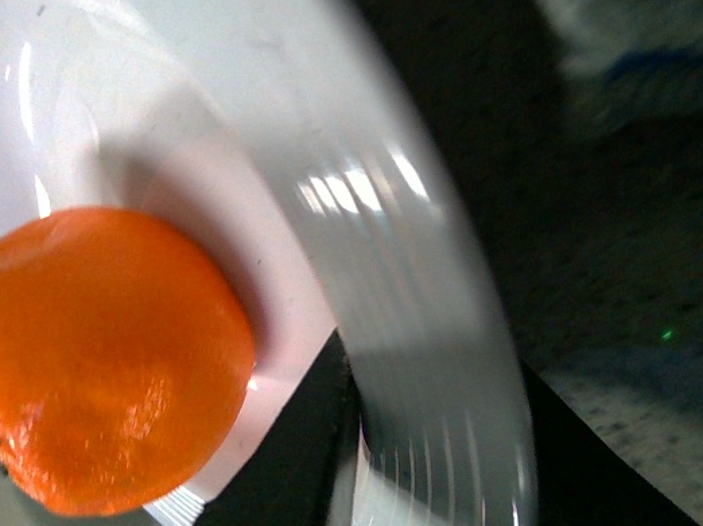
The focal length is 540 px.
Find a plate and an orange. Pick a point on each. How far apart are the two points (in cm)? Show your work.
Plate: at (76, 24), depth ≈ 12.5 cm
Orange: at (90, 343), depth ≈ 11.1 cm
Gap in the image plane ≈ 7.2 cm
Depth gap = 12.5 - 11.1 = 1.4 cm
Total distance = sqrt(gap in the image plane^2 + depth gap^2) = sqrt(7.2^2 + 1.4^2) = 7.3 cm
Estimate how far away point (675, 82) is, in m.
0.07
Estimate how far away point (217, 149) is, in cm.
12.0
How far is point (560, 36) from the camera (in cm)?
7.3
